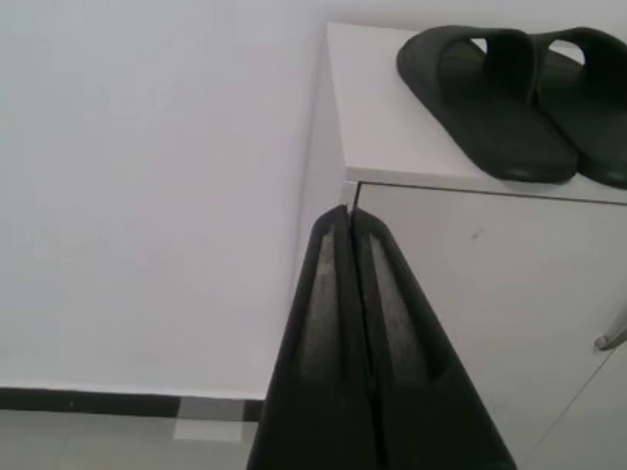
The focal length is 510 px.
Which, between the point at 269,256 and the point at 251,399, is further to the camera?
the point at 251,399

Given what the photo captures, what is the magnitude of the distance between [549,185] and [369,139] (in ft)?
0.31

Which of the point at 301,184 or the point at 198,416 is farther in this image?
the point at 198,416

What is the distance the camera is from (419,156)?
260mm

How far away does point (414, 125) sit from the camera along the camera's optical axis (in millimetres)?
289

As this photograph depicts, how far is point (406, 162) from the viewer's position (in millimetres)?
254

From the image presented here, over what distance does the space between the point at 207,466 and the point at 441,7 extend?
67.5cm

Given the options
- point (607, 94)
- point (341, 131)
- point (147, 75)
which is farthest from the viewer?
point (147, 75)

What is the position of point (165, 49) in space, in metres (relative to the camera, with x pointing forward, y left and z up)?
(0.445, 0.130, 0.163)

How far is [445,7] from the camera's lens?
0.44 m

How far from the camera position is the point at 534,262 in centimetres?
29.2

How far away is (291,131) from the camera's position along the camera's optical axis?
494mm

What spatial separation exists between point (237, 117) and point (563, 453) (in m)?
0.43

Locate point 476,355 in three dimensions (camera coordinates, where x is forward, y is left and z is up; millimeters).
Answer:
(348, -111, -82)

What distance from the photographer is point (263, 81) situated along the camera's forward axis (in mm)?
465

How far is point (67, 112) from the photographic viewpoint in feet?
1.56

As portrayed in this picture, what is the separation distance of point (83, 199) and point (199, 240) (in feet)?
0.42

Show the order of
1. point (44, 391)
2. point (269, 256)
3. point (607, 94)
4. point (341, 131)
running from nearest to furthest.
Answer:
point (341, 131), point (607, 94), point (269, 256), point (44, 391)

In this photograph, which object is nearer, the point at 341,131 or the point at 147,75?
the point at 341,131

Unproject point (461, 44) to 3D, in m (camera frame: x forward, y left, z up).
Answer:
(0.364, -0.104, 0.135)

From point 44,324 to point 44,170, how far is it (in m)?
0.24

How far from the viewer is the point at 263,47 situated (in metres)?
0.45

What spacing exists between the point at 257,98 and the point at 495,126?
25.8 centimetres
